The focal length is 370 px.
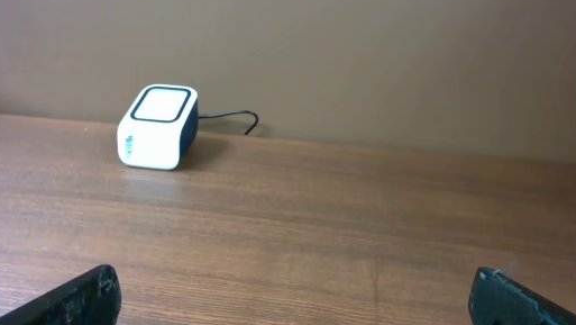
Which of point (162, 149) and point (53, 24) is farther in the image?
point (53, 24)

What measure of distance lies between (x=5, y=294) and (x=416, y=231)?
15.89 inches

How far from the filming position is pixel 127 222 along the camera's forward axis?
1.345ft

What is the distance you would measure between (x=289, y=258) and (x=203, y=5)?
40.8 cm

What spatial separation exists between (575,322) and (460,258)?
0.352 metres

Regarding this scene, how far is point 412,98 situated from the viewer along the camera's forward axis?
0.586 meters

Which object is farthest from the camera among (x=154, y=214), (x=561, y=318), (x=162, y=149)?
(x=162, y=149)

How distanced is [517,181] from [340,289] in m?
0.367

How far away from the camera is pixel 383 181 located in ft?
1.697

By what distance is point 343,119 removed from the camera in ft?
2.025

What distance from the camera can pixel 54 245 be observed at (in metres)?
0.370

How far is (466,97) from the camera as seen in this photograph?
575 millimetres

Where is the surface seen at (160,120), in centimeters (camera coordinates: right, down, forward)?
(-17.7, -5.8, 50.5)

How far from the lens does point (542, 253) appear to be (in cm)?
39.6

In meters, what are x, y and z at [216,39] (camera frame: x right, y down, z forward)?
(-0.115, -0.197, 0.579)

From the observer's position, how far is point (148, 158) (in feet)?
1.663

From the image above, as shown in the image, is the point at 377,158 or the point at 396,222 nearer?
the point at 396,222

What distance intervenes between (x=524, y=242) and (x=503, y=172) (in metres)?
0.180

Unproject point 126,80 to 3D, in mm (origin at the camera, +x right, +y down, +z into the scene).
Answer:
(-279, -142, 629)

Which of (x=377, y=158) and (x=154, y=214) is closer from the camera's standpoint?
(x=154, y=214)

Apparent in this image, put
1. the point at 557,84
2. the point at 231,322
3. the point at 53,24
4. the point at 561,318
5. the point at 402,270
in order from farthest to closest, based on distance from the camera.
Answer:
the point at 53,24 > the point at 557,84 > the point at 402,270 > the point at 231,322 > the point at 561,318

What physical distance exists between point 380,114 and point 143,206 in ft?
1.279

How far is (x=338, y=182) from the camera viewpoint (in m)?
0.508
